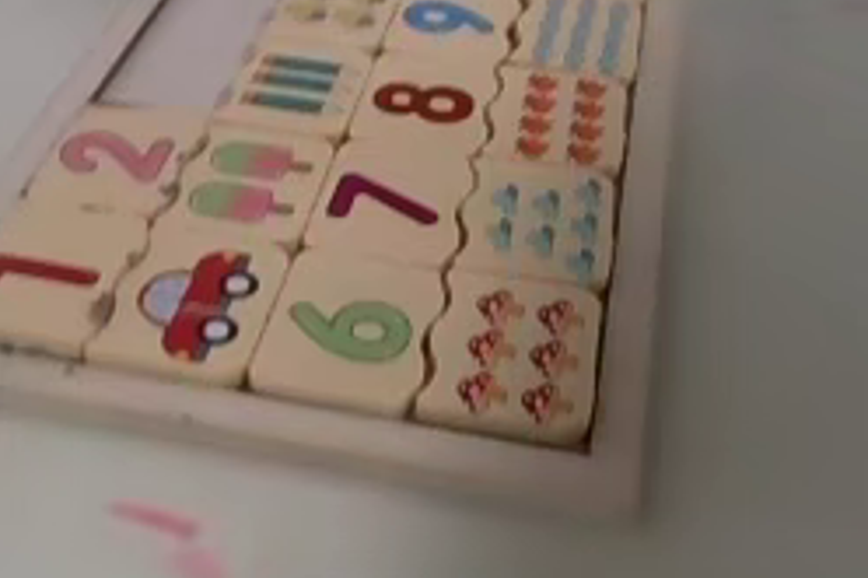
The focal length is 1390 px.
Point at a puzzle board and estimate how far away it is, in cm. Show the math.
Position in the image: (337, 208)
Endpoints: (33, 131), (659, 230)
Span in the image = √((659 - 33)² + (230 - 131)²) = 634 px
True span ≈ 12.8 cm
Depth = focal length × true span / span in the image = 1390 × 12.8 / 634 = 28.1 cm
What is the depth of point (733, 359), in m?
0.241
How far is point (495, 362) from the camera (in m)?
0.235
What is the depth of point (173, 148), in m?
0.281
